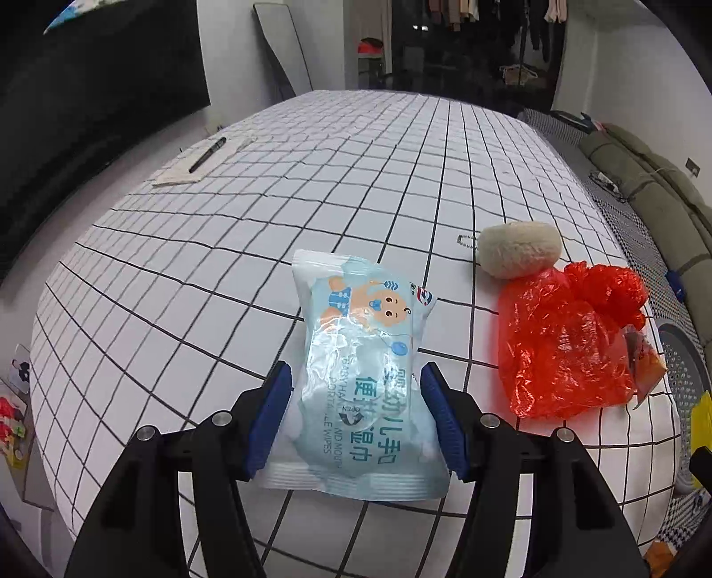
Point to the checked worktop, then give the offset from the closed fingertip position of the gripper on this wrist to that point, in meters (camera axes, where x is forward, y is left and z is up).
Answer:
[312,187], offset (0.170, 0.052, 0.165)

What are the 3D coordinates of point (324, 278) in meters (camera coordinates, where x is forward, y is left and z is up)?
(0.117, 0.014, 0.008)

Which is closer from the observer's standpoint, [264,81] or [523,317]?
[523,317]

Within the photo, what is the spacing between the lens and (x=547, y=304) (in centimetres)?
13.2

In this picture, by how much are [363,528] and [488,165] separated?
46.6cm

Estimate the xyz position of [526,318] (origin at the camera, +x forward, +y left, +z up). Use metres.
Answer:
(0.135, -0.098, -0.012)

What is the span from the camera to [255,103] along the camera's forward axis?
1.544m

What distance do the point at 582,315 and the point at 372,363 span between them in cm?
12.5

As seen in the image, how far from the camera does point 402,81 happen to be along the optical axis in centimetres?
269.4

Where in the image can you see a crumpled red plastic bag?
(570, 343)

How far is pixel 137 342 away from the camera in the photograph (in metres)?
0.170

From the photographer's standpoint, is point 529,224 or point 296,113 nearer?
point 529,224

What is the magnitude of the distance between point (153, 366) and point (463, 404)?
20.3 cm

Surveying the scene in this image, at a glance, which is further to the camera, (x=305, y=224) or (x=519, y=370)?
(x=305, y=224)

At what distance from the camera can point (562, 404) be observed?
10.6 cm

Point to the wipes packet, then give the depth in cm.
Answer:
(363, 378), 8.8 cm

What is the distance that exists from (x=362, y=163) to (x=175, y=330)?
0.306 meters

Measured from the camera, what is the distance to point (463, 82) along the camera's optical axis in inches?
96.78

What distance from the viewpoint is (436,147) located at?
39.2cm

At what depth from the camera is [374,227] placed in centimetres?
24.9
